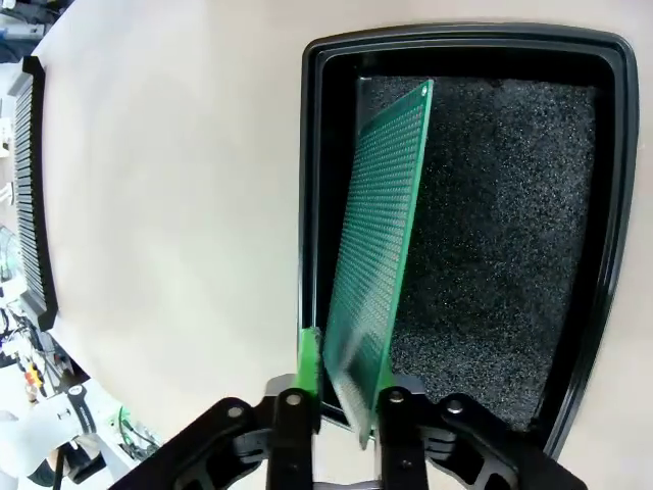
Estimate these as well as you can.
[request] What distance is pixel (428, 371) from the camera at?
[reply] 6.6 inches.
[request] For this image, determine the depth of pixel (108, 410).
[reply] 27.8 inches.
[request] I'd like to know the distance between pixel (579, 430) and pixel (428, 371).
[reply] 3.5 inches.
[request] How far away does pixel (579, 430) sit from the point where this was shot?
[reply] 5.5 inches.
